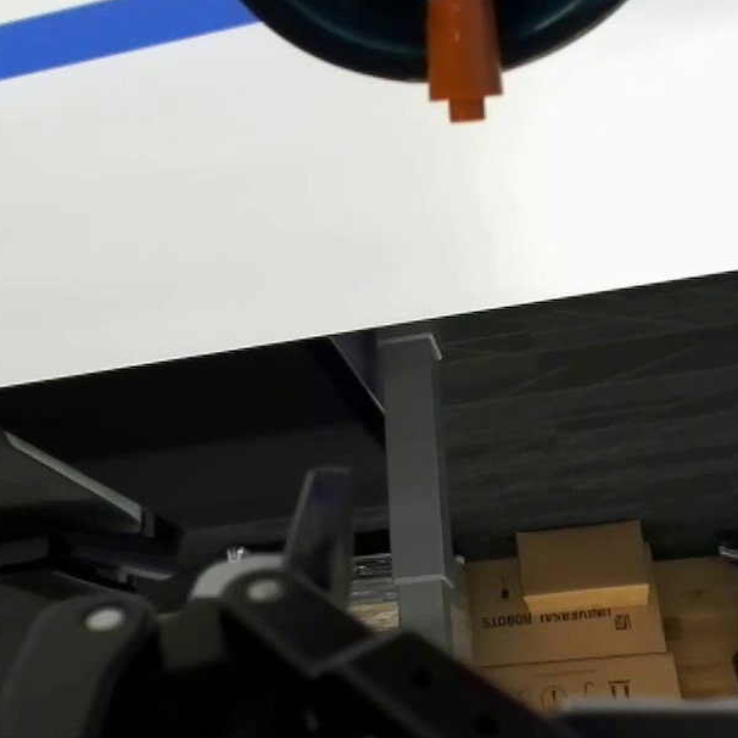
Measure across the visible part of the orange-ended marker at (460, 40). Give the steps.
Actual size ≈ 1.6 cm
Opposite edges: (427, 42), (497, 38)
Size in the image = √((497 − 427)² + (42 − 38)²) = 70 px
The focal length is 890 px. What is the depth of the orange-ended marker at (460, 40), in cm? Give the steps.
Depth = focal length × actual size ÷ size in the image = 890 × 1.6 ÷ 70 = 20.3 cm
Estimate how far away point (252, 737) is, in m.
0.116
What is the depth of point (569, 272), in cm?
49.2
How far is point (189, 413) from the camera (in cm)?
101.3
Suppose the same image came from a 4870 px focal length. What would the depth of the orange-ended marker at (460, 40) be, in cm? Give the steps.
Depth = focal length × actual size ÷ size in the image = 4870 × 1.6 ÷ 70 = 111.3 cm
